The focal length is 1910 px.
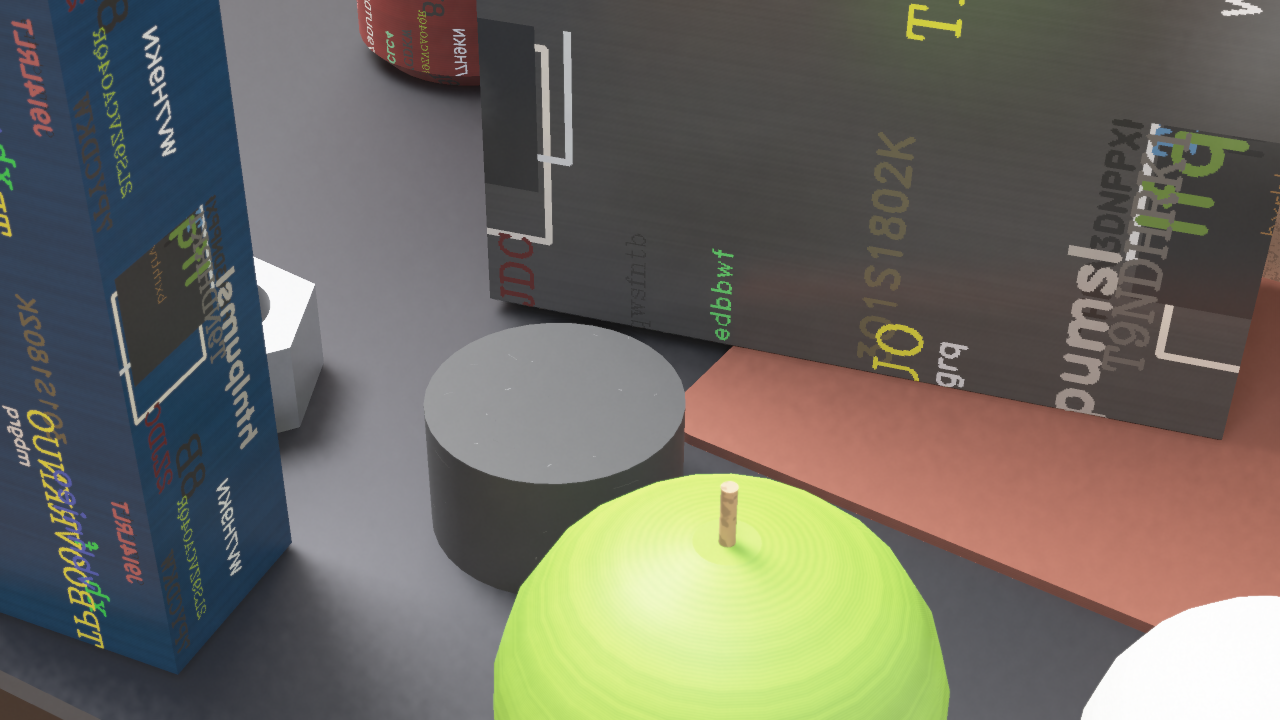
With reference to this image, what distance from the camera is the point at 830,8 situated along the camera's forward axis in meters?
0.356

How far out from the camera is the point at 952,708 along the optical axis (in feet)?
1.082

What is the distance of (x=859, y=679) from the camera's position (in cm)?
26.2

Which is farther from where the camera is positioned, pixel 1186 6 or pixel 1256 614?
pixel 1186 6

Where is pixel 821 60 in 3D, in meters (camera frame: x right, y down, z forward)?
(0.034, -0.057, 0.363)

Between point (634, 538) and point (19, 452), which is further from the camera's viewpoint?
point (19, 452)

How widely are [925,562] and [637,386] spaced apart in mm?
63

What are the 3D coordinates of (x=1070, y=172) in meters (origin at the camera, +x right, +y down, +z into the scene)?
(0.081, -0.035, 0.360)

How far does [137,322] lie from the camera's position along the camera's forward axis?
29.5 centimetres

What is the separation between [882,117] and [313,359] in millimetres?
127

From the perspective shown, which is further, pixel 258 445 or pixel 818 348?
pixel 818 348

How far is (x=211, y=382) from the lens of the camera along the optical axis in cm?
32.0

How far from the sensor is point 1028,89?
35.3 centimetres

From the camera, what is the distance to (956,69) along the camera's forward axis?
355 mm

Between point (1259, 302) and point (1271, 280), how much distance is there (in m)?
0.010

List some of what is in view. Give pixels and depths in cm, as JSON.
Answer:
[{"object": "cylinder", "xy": [543, 440], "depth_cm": 34.4}]

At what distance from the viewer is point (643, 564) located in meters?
0.268
